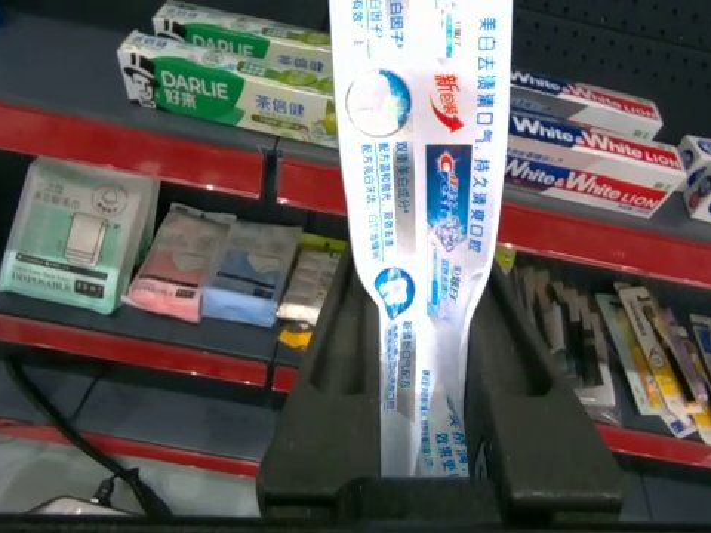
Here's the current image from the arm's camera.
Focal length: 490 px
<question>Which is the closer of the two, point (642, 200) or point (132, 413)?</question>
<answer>Point (642, 200)</answer>
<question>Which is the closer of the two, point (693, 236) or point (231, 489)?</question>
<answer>Point (693, 236)</answer>
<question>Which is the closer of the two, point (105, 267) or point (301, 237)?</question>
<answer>Point (105, 267)</answer>
